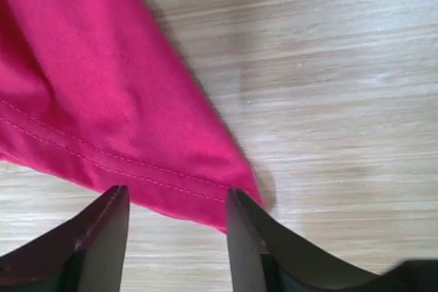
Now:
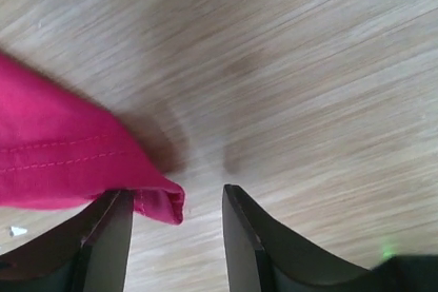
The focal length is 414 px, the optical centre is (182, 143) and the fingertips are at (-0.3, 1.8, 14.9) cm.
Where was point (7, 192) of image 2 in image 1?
[161, 201]
